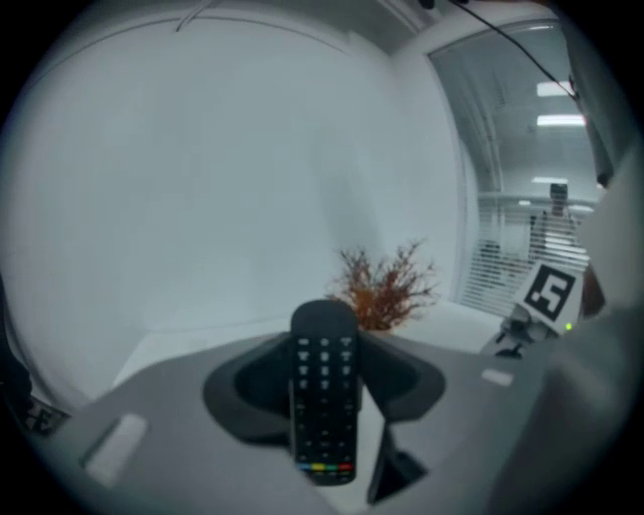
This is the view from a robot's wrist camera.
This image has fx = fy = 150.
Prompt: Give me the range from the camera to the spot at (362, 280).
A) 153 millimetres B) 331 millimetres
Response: B

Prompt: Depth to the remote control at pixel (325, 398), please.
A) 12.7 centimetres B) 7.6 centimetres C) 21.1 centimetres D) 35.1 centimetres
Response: B

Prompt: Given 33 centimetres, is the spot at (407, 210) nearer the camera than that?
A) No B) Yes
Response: A

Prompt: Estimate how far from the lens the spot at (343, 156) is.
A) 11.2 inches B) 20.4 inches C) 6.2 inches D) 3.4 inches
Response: B

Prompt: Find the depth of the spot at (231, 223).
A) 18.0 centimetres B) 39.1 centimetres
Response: B

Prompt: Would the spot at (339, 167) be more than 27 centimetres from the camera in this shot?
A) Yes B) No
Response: A

